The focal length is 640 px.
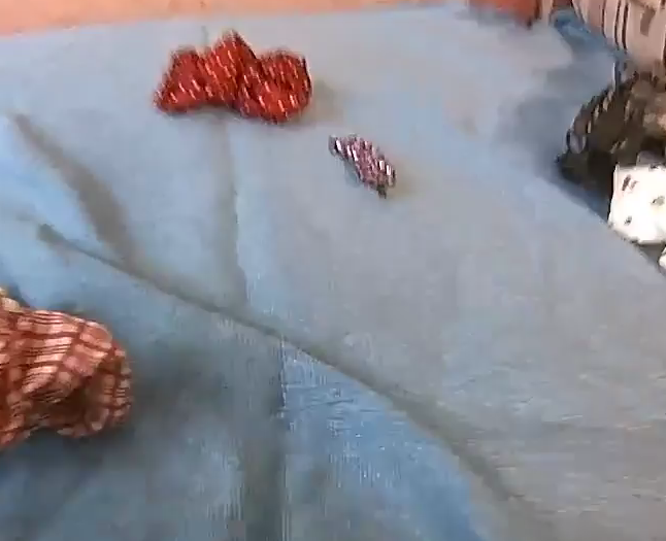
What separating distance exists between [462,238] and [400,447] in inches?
5.34

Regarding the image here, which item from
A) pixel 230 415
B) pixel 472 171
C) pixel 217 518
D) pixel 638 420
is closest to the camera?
pixel 217 518

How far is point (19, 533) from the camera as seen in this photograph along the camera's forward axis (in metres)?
0.148

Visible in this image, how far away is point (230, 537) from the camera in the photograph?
159mm

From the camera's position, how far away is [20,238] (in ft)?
0.861

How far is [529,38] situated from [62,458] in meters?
0.608

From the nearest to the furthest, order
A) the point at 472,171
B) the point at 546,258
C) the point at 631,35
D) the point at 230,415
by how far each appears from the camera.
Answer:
1. the point at 230,415
2. the point at 546,258
3. the point at 472,171
4. the point at 631,35

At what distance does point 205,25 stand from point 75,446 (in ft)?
1.584

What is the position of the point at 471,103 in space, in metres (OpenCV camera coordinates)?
(0.102, -0.122, 0.441)

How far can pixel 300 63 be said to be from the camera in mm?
380

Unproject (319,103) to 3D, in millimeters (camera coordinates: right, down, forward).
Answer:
(-6, -111, 410)

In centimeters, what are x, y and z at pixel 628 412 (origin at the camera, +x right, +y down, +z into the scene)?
(11.5, 4.7, 21.9)

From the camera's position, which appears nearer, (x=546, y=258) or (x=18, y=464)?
(x=18, y=464)

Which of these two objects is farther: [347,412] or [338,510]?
[347,412]

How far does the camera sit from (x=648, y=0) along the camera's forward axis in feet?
1.805

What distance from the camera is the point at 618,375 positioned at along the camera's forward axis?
9.25 inches

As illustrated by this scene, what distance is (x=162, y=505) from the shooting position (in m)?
0.164

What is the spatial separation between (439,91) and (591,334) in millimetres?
255

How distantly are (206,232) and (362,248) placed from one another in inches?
2.73

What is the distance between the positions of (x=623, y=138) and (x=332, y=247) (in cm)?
22.0

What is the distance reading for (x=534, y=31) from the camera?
0.646 metres

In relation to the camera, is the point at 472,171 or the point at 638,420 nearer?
the point at 638,420

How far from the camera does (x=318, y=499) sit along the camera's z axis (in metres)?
0.172
